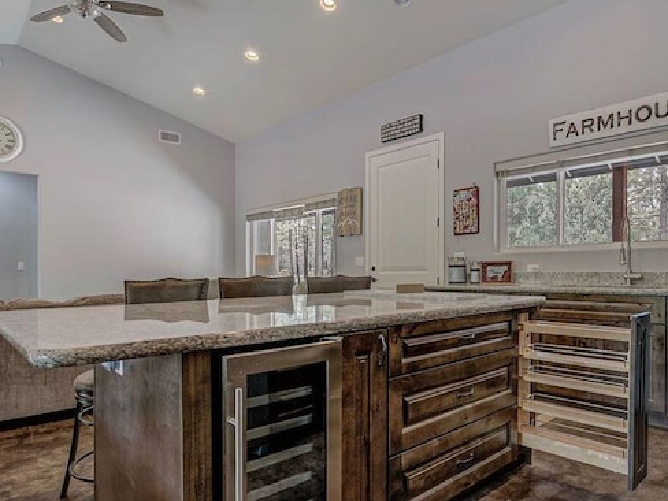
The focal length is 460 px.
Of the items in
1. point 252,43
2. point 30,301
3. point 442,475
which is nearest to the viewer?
point 442,475

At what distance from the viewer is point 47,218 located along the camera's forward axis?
640cm

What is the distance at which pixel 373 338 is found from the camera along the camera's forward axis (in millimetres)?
1548

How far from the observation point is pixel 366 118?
18.3ft

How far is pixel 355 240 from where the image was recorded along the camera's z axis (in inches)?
228

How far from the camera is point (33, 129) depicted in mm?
6396

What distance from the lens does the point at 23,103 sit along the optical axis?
634 centimetres

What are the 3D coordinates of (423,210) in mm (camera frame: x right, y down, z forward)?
(980, -437, 4942)

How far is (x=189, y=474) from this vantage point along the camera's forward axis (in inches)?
45.0

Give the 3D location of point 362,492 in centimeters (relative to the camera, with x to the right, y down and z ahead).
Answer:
(9, 80, 150)

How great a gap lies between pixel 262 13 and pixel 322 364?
4232 millimetres

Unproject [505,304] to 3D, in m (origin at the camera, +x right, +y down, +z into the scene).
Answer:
(0.81, 0.25, 2.10)

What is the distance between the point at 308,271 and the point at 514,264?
10.4ft

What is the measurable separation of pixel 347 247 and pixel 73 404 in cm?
347

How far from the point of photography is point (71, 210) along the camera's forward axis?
6.60 metres

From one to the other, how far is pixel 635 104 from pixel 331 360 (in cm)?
337

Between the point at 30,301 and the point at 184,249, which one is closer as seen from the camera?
the point at 30,301

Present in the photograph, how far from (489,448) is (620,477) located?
31.6 inches

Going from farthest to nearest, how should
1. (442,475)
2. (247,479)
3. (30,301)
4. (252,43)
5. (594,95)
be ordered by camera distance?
1. (252,43)
2. (594,95)
3. (30,301)
4. (442,475)
5. (247,479)

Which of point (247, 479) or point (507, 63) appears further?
point (507, 63)

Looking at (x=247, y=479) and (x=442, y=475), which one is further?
(x=442, y=475)

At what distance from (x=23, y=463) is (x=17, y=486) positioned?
12.3 inches

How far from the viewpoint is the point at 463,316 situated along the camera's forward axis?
1.89 meters
